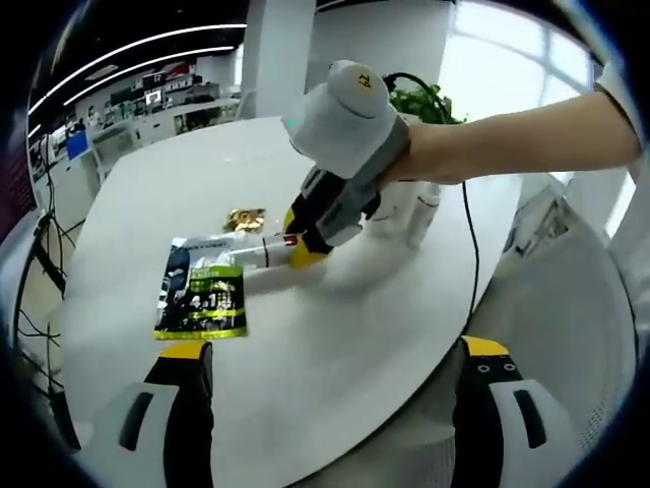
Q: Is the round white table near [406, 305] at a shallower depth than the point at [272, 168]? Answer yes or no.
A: yes
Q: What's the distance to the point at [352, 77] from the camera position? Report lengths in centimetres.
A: 9.2 centimetres
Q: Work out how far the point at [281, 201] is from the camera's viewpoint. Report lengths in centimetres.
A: 37.9 centimetres
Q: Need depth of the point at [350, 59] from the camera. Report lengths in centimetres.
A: 225.4 centimetres
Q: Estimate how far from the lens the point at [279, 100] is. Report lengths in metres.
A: 2.415 metres
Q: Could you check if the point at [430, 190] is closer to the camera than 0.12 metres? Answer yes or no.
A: no
